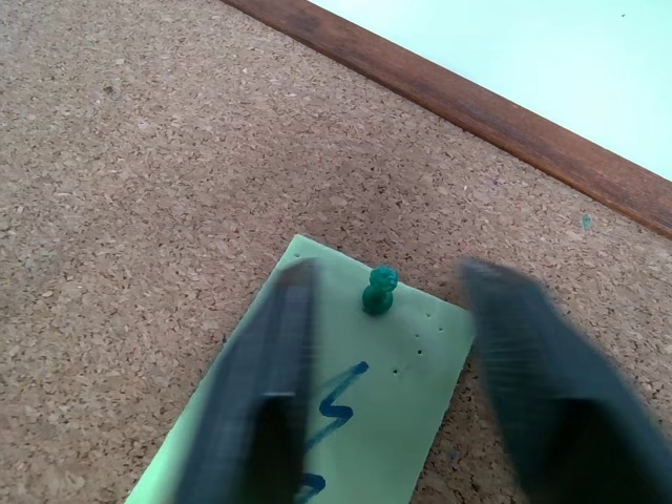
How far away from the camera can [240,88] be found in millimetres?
137

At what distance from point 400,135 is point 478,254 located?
4.6cm

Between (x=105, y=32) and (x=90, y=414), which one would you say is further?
(x=105, y=32)

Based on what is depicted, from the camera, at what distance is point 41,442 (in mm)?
88

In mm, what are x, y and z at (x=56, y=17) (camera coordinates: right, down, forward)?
(-99, -85, 148)

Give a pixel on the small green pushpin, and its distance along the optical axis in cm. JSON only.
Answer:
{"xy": [378, 291], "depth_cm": 10.0}

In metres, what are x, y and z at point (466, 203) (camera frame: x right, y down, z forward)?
(0.040, -0.014, 0.123)

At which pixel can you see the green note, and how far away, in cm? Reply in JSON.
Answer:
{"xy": [347, 411], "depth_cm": 9.4}

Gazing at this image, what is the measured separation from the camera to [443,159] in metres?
0.129

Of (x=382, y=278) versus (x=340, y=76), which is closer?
(x=382, y=278)

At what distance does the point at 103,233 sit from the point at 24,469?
0.056 metres

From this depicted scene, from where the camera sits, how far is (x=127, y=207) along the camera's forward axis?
0.115 m

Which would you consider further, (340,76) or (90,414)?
(340,76)

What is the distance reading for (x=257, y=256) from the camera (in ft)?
0.363

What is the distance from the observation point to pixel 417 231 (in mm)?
117

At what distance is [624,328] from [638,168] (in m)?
0.057

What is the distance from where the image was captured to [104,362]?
0.096 m

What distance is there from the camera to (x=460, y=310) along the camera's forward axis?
10.5 cm

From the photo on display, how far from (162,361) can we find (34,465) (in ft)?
0.104
